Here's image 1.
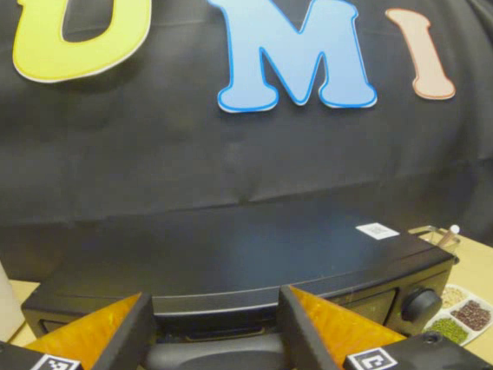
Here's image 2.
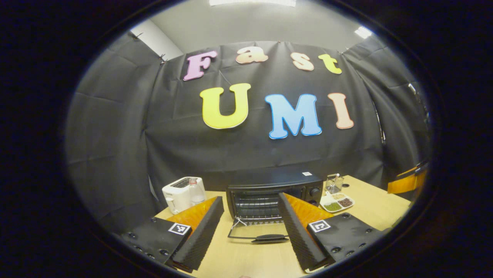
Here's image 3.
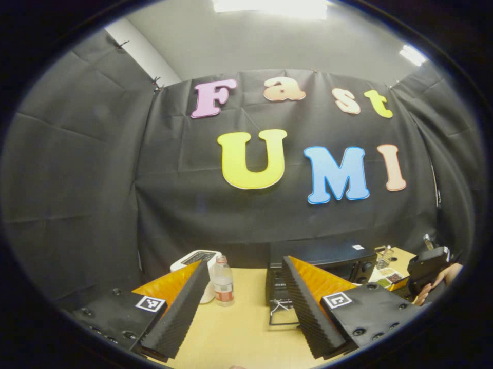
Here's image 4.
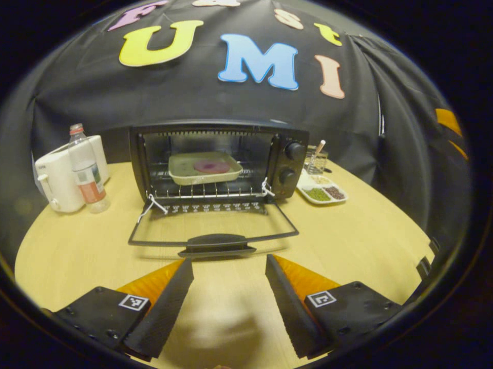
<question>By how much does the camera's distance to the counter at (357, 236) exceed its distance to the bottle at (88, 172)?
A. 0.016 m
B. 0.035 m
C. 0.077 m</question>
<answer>C.</answer>
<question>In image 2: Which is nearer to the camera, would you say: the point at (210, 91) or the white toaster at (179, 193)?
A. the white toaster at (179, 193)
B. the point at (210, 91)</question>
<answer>A.</answer>
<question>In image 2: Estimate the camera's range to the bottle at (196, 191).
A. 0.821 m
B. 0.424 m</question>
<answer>B.</answer>
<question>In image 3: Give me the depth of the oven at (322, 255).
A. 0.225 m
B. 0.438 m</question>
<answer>B.</answer>
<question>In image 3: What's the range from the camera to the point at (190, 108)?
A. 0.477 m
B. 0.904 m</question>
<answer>B.</answer>
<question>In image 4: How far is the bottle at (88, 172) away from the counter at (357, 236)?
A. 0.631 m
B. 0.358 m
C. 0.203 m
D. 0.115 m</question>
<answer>A.</answer>
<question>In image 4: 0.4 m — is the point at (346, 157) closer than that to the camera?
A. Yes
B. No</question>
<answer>B.</answer>
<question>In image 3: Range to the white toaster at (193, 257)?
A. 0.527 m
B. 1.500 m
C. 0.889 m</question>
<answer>A.</answer>
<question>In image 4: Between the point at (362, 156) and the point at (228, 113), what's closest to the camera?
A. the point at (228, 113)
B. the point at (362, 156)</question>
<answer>A.</answer>
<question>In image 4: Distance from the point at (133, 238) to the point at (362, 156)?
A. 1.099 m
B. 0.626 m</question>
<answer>A.</answer>
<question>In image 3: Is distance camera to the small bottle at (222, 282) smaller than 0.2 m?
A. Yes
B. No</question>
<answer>B.</answer>
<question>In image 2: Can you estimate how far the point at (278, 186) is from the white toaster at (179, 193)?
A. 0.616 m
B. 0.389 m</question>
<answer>B.</answer>
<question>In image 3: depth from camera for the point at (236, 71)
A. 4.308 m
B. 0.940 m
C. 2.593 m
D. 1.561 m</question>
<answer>B.</answer>
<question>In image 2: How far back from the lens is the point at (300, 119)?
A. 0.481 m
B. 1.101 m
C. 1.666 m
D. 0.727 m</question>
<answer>D.</answer>
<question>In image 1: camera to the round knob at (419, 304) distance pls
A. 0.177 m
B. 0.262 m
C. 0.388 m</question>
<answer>A.</answer>
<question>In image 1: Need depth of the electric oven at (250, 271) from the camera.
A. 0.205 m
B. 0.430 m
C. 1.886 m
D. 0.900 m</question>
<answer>A.</answer>
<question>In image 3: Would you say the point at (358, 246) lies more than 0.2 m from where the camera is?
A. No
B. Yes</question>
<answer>B.</answer>
